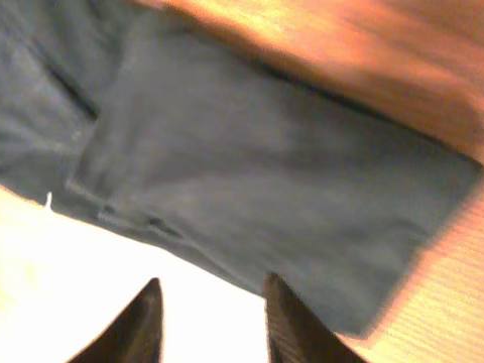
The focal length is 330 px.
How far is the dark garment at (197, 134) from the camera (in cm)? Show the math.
Physical size ~ 13.6 cm
Edges: (153, 243), (232, 52)
Size in pixels = sqrt((232 - 153)**2 + (243 - 52)**2) = 207 px
Distance = focal length * physical size / size in pixels = 330 * 13.6 / 207 = 21.7 cm
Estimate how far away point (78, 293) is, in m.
0.26
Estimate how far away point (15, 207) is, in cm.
26.2
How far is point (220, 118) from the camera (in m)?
0.20
